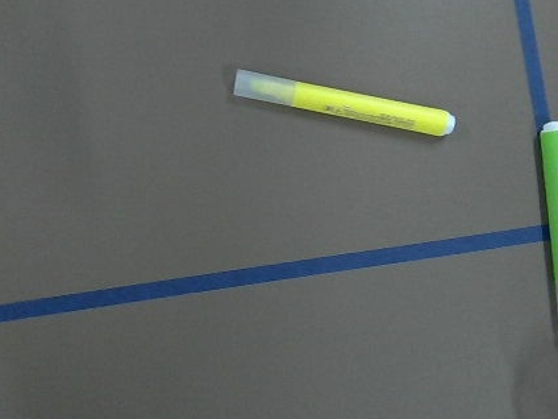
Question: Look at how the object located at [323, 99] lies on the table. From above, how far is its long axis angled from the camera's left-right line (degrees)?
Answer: 11

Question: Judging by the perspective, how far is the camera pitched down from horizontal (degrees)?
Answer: 86

